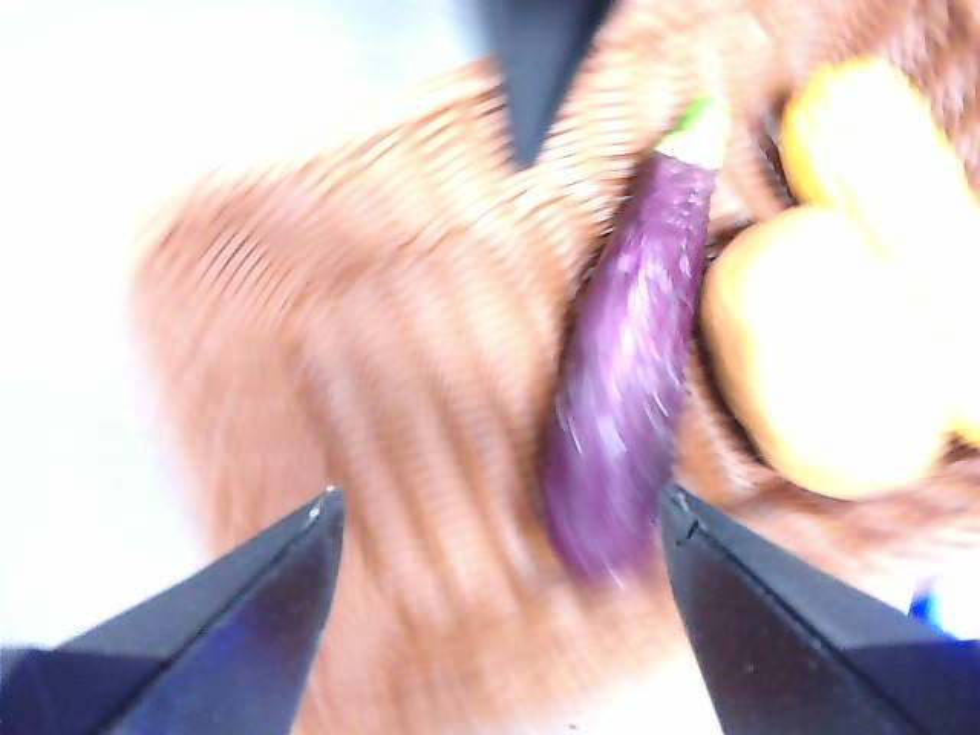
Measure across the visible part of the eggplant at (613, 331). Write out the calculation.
Physical size ~ 3.7 cm
Opposite edges: (572, 323), (688, 346)
Size in pixels = sqrt((688 - 572)**2 + (346 - 323)**2) = 118 px
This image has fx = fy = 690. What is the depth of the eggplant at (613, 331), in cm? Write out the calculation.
Depth = focal length * physical size / size in pixels = 690 * 3.7 / 118 = 21.6 cm
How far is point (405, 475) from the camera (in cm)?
22.8
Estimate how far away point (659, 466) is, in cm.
20.9
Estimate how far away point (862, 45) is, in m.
0.26
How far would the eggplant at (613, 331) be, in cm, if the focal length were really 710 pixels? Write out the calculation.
Depth = focal length * physical size / size in pixels = 710 * 3.7 / 118 = 22.3 cm
